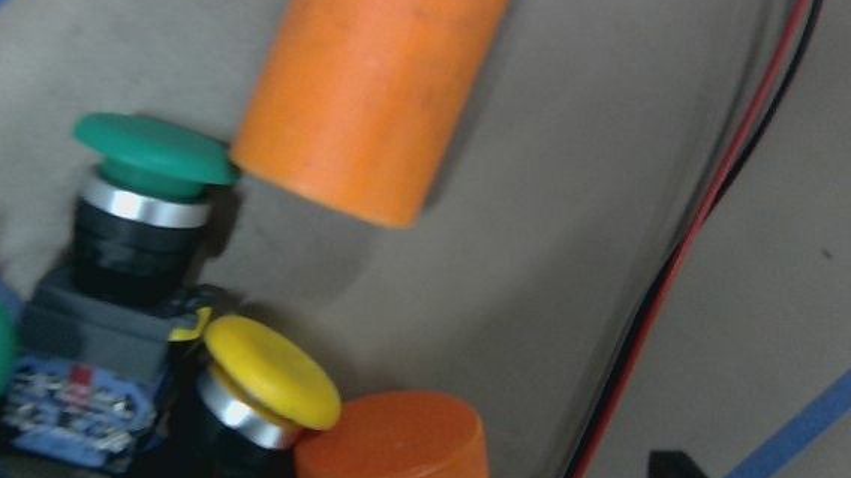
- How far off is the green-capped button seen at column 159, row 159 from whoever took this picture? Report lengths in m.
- Roughly 0.148 metres.
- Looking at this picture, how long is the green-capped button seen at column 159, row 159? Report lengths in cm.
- Estimated 3.5 centimetres.
